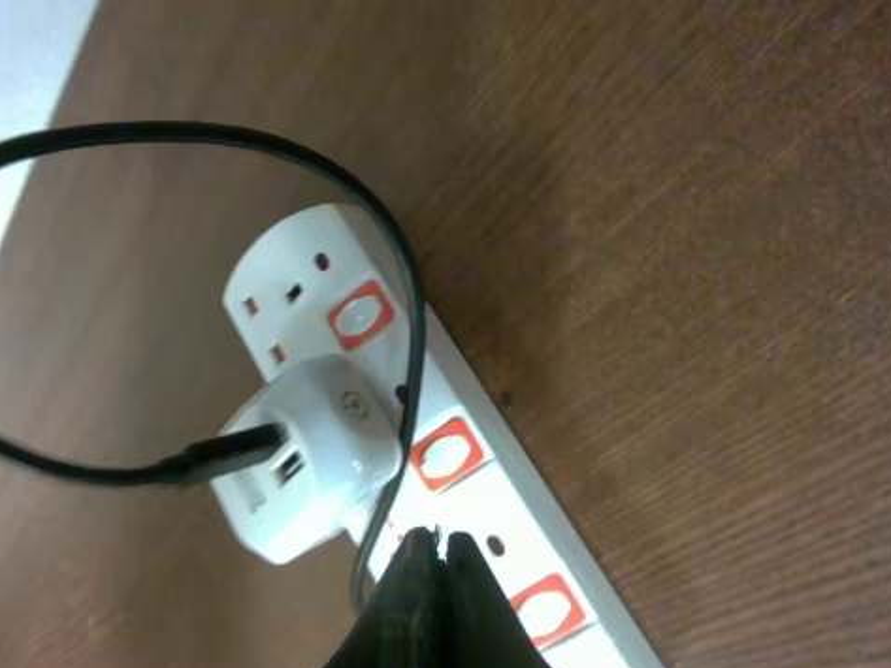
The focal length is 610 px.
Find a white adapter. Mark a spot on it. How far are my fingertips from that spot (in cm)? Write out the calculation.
Where the fingertips would meet: at (443, 561), depth: about 9.5 cm
White adapter: at (289, 497), depth: about 18.0 cm
Ahead = object depth - fingertip depth = 18.0 - 9.5 = 8.5 cm
Right of the fingertips: about -4.6 cm
Down from the fingertips: about 1.3 cm
Total distance = sqrt(ahead^2 + right^2 + down^2) = sqrt(8.5^2 + (-4.6)^2 + 1.3^2) = 9.8 cm
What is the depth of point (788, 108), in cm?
15.2
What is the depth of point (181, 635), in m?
0.330
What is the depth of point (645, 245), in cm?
17.5
